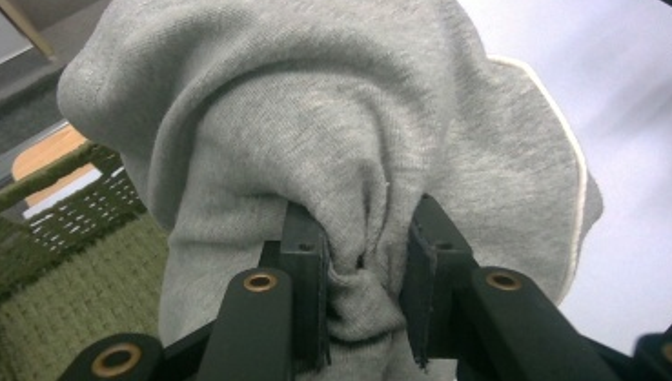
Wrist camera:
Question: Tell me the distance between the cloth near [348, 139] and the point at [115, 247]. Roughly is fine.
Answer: 40 centimetres

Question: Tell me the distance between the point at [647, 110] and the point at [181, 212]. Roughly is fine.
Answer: 56 centimetres

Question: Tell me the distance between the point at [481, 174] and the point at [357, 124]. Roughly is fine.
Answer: 4 centimetres

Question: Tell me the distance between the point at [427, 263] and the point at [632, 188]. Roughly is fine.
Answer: 47 centimetres

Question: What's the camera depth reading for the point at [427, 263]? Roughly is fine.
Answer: 8 centimetres

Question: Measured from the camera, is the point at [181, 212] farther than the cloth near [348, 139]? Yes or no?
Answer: yes

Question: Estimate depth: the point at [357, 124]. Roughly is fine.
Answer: 9 centimetres

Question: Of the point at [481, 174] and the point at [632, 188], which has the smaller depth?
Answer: the point at [481, 174]

